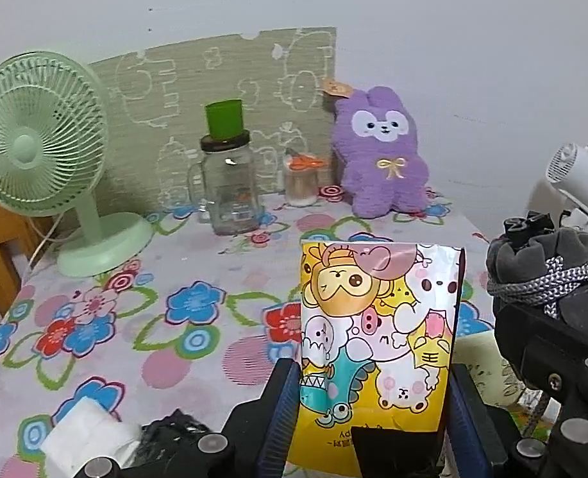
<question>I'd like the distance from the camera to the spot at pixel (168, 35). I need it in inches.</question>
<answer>Roughly 22.2 in from the viewpoint.</answer>
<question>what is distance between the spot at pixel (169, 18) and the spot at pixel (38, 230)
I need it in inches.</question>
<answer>About 17.2 in.</answer>
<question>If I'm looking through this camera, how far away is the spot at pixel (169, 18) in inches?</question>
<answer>That's 21.7 in.</answer>
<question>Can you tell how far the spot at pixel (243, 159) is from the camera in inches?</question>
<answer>About 21.4 in from the camera.</answer>
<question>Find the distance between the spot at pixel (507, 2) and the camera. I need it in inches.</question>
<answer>It's 22.6 in away.</answer>
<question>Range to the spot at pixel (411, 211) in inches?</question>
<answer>Roughly 23.2 in.</answer>
